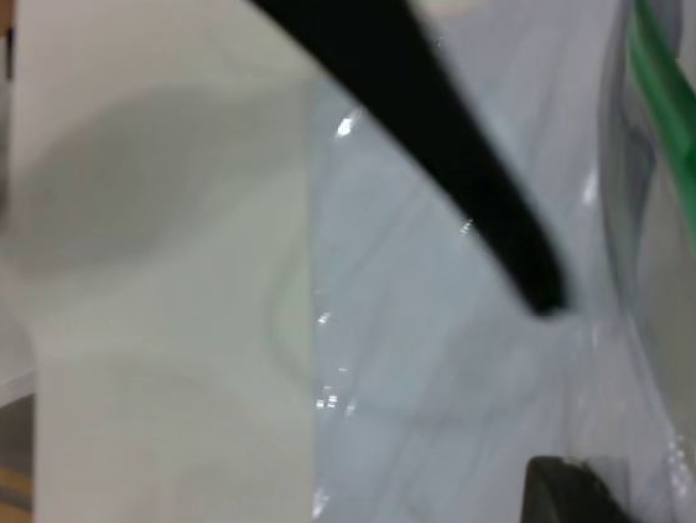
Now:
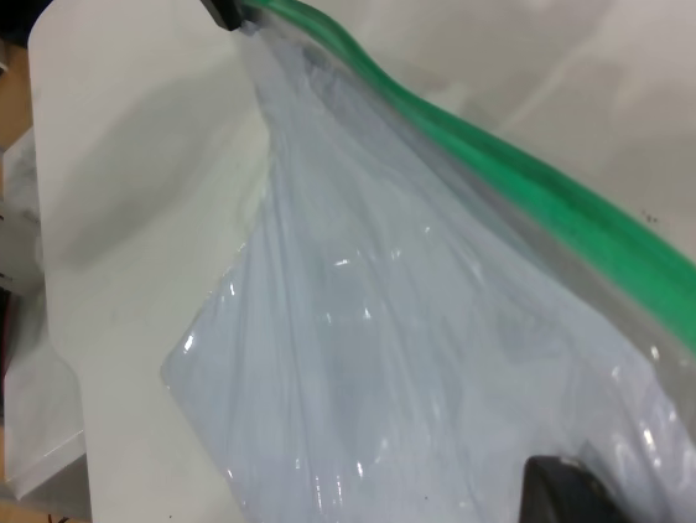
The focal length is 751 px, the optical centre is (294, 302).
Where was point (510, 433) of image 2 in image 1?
out of view
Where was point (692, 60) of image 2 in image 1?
out of view
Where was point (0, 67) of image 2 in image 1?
out of view
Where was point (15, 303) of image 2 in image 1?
out of view
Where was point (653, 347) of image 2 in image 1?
out of view
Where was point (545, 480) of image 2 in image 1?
on the gripper
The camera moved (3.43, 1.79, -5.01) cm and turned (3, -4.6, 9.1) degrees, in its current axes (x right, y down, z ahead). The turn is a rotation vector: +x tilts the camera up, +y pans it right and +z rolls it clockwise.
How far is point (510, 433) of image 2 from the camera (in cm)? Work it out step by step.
In image 1: out of view, so can't triangulate
Depth by eye: about 27.2 cm
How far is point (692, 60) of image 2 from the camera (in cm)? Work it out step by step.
In image 1: out of view, so can't triangulate
Depth by eye: about 27.8 cm
